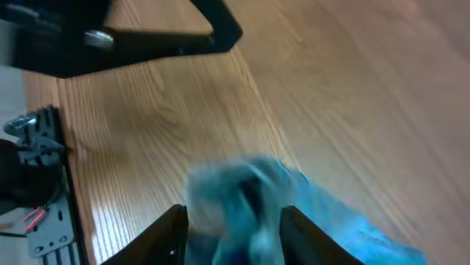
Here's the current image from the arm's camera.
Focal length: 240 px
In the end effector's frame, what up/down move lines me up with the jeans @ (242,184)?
Down: 17.0 centimeters

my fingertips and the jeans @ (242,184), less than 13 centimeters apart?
No

